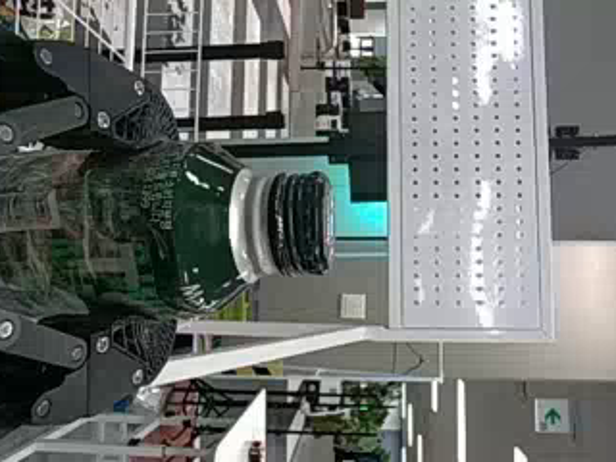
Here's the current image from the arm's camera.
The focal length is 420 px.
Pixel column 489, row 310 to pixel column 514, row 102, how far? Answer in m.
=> ~0.252 m
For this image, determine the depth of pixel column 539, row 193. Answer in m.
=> ~0.474 m
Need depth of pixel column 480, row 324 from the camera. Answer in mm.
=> ~466 mm
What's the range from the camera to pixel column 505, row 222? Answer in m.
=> ~0.477 m
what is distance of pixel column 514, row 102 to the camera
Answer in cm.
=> ~49.3 cm
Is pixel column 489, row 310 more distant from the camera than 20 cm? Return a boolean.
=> True
